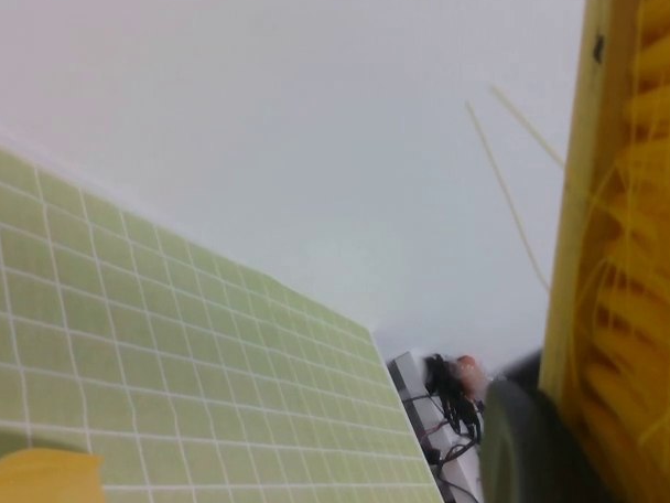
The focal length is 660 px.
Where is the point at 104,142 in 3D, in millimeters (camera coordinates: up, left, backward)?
(99, 210, -610)

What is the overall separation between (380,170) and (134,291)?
1.042ft

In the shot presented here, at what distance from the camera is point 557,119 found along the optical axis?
0.81 meters

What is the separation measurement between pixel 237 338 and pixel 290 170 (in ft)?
0.62

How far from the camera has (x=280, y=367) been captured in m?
0.75

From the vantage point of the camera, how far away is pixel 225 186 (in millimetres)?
704

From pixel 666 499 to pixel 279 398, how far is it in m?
0.65

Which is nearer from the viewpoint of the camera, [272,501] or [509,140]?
[272,501]

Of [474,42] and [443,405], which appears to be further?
[443,405]

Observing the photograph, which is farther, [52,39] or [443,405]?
[443,405]

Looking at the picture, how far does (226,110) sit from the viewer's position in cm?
62.5

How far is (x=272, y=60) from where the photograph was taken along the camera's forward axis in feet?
1.94

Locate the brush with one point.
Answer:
(631,246)

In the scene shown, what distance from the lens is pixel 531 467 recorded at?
0.09 metres

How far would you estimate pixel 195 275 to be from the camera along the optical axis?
704 mm

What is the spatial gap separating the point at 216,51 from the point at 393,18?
0.520ft

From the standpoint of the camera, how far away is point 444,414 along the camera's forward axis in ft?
3.75

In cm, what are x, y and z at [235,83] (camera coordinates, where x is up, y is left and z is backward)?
(15.1, 8.9, -60.2)
